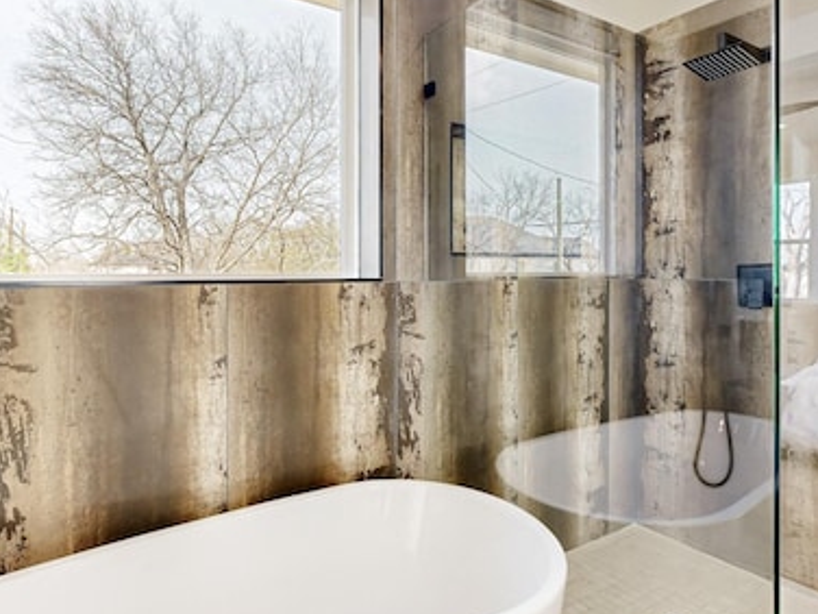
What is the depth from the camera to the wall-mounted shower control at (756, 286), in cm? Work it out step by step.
Opposite edges: (754, 263), (754, 310)
True size parallel to the image plane ≈ 16.4 cm
Size in the image = 310 − 263 = 47 px
Focal length ≈ 580 px
Distance = focal length × true size ÷ size in the image = 580 × 16.4 ÷ 47 = 202.4 cm
